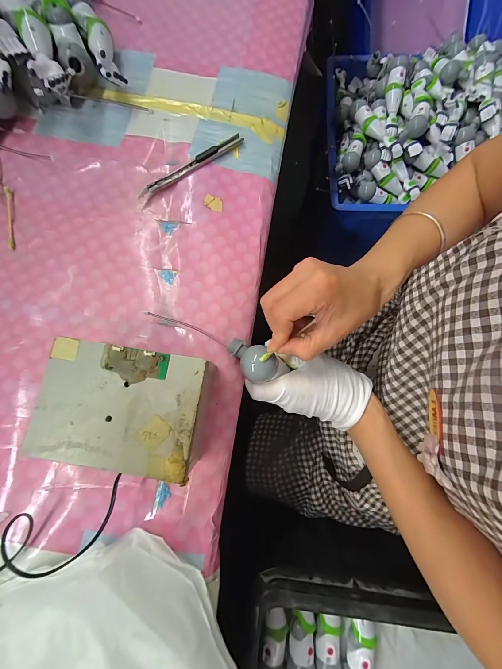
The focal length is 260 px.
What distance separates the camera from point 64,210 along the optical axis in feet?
0.96

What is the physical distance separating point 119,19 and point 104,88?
0.343 feet

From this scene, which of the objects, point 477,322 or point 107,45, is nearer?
point 477,322

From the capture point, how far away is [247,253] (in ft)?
0.95

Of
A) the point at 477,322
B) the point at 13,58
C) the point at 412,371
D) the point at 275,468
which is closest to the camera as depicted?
the point at 477,322

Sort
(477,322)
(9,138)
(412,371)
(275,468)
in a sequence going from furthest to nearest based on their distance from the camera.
1. (275,468)
2. (9,138)
3. (412,371)
4. (477,322)

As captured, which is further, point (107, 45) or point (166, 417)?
point (107, 45)

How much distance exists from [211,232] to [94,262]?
12.8cm

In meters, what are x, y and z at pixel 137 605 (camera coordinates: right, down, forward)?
(-0.086, 0.207, 0.200)

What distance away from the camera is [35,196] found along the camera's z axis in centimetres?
29.3

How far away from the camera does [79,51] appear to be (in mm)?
298

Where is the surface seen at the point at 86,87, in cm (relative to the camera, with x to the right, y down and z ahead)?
(-20.0, -30.0, 31.9)

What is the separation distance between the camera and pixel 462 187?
0.27m

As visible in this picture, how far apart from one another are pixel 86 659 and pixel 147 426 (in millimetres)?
192

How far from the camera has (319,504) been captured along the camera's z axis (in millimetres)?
420

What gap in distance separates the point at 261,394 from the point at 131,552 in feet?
0.54

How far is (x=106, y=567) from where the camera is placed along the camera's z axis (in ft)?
0.65

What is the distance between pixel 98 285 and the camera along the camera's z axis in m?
0.28

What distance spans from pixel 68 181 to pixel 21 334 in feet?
0.59

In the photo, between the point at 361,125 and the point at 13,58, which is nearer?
the point at 13,58

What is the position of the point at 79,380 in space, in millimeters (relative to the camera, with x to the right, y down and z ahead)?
(-134, 36, 205)

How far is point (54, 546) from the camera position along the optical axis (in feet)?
0.75

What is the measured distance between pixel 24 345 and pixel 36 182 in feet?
0.62
